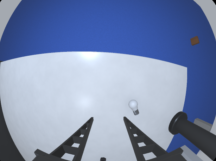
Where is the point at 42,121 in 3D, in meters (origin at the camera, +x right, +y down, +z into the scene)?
(-0.229, 0.144, 0.200)

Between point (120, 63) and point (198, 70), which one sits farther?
point (198, 70)

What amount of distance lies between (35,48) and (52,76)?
1327 mm

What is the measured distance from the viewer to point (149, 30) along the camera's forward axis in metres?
0.910

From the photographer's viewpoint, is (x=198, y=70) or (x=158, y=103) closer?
(x=158, y=103)

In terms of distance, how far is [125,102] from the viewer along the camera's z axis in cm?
20.0

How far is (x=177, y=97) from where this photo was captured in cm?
20.1

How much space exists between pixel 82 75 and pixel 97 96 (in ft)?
0.211

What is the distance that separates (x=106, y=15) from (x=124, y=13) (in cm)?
26.2

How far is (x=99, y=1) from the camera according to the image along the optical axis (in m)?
0.900

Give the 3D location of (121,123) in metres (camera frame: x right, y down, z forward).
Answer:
(0.038, 0.116, 0.201)

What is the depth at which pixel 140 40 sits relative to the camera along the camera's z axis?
0.911 metres

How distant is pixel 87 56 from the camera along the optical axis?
198 millimetres

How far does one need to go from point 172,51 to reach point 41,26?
7.182 feet

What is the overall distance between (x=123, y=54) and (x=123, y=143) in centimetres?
26.3

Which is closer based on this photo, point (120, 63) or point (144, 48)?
point (120, 63)

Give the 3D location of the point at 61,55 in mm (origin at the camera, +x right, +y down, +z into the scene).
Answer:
(-131, -71, 198)

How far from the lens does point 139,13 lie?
0.906 m

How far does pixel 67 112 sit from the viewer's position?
7.87 inches

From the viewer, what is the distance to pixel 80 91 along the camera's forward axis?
19.9cm

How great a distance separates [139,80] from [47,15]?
182.6 centimetres
